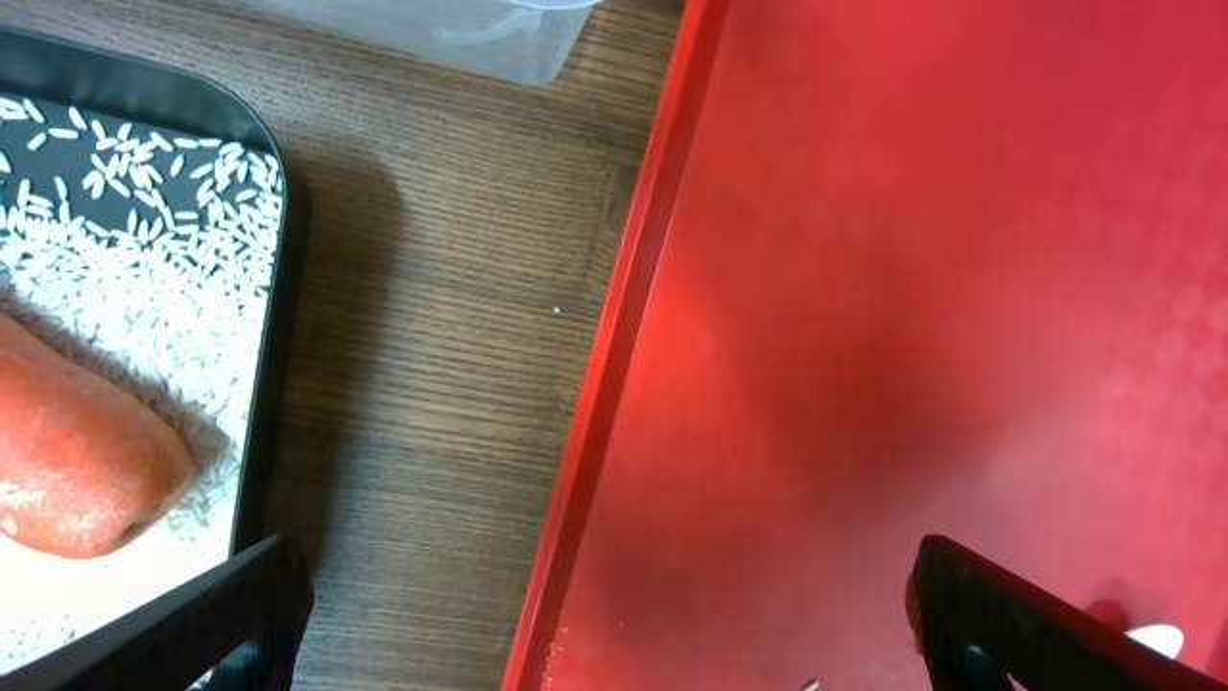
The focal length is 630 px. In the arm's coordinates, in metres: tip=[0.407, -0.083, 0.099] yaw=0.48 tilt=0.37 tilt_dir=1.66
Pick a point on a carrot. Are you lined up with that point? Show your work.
Carrot: pixel (96, 461)
Spot straight below the gripper: (562, 413)
Gap right in the picture ≈ -0.113 m
Gap up in the picture ≈ 0.000 m
Picture right, in the arm's axes = (cos(yaw), sin(yaw)) = (cos(0.48), sin(0.48)) = (0.887, 0.462)
Picture up, in the arm's axes = (-sin(yaw), cos(yaw)) = (-0.462, 0.887)
Move = gap right × picture right + gap up × picture up = -0.113 × (0.887, 0.462) + 0.000 × (-0.462, 0.887) = (-0.100, -0.052) m
New position = tip + move = (0.407, -0.083) + (-0.100, -0.052) = (0.307, -0.135) m
Distance to move = √((-0.100)² + (-0.052)²) = 0.113 m
Lined up (within 0.02 m)? 0.113 ≥ 0.02, so no
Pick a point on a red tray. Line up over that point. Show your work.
Red tray: pixel (910, 354)
Spot straight below the gripper: (562, 413)
Gap right in the picture ≈ 0.120 m
Gap up in the picture ≈ 0.019 m
Picture right, in the arm's axes = (cos(yaw), sin(yaw)) = (cos(0.48), sin(0.48)) = (0.887, 0.462)
Picture up, in the arm's axes = (-sin(yaw), cos(yaw)) = (-0.462, 0.887)
Move = gap right × picture right + gap up × picture up = 0.120 × (0.887, 0.462) + 0.019 × (-0.462, 0.887) = (0.098, 0.072) m
New position = tip + move = (0.407, -0.083) + (0.098, 0.072) = (0.505, -0.011) m
Distance to move = √(0.098² + 0.072²) = 0.122 m
Lined up before moving (within 0.02 m)? 0.122 ≥ 0.02, so no
